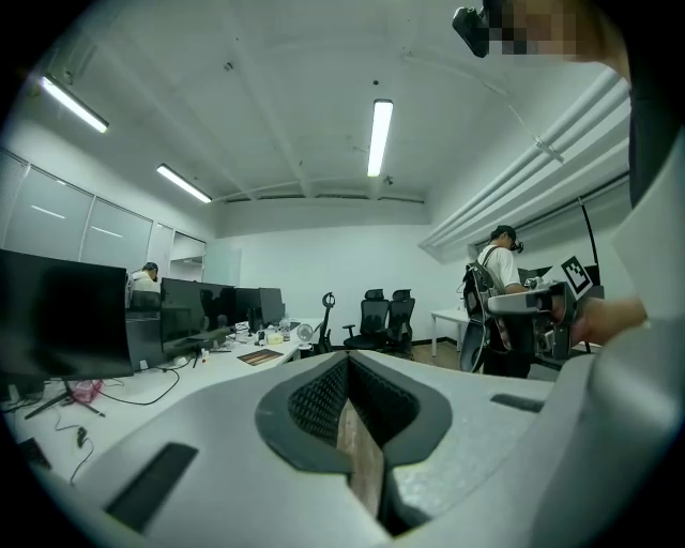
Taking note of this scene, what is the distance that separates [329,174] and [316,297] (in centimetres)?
249.8

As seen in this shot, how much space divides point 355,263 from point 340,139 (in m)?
2.236

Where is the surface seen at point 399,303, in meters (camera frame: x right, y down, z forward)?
(0.833, 0.450, 2.321)

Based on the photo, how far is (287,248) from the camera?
3.308 meters

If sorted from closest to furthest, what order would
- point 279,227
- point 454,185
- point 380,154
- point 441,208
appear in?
point 380,154 < point 454,185 < point 441,208 < point 279,227

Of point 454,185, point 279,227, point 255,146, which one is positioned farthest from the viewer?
point 279,227

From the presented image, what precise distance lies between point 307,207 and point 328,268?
1.531 meters

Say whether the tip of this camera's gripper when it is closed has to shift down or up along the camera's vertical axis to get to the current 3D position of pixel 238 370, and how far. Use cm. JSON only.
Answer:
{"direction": "down", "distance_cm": 45.5}

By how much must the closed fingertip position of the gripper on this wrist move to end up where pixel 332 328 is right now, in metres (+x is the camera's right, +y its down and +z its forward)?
(-0.232, 1.006, 2.917)

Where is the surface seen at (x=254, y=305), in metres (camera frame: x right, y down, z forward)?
(-1.073, 0.387, 1.775)

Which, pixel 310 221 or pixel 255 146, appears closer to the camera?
pixel 255 146

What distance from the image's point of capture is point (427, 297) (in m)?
3.060

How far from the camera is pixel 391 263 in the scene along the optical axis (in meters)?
3.197

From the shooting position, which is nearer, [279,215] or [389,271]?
[389,271]

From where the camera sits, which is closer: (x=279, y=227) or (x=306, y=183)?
(x=306, y=183)

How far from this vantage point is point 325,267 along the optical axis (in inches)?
126.73

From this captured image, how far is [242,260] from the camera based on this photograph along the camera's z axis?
328.4 centimetres

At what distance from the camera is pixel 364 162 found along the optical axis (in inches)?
103.80

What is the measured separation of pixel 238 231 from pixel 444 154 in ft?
15.242

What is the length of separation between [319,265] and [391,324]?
1.763 metres

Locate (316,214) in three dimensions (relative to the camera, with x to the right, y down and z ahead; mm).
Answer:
(-615, -1311, 3457)

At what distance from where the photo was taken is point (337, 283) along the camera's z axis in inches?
124.38

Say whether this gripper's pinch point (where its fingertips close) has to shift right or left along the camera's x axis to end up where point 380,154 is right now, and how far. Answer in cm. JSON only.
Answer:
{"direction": "right", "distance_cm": 46.5}

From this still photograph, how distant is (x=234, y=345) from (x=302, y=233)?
270.2cm

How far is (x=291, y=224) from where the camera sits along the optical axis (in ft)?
11.232

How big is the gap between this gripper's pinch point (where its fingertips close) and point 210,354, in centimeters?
121.5

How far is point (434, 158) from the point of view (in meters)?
2.386
